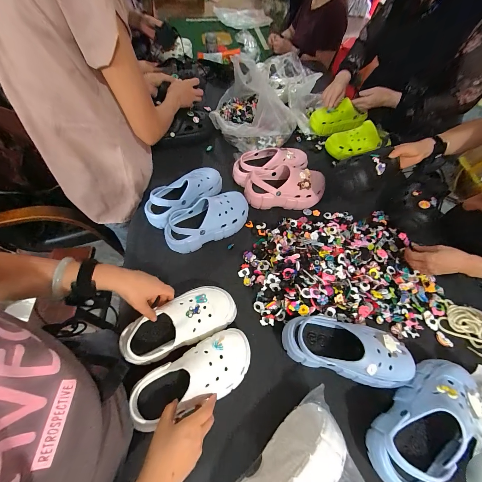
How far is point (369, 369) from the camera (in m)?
0.433
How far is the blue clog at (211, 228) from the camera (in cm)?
64.9
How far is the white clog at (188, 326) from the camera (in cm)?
49.6
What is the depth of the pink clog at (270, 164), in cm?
77.2
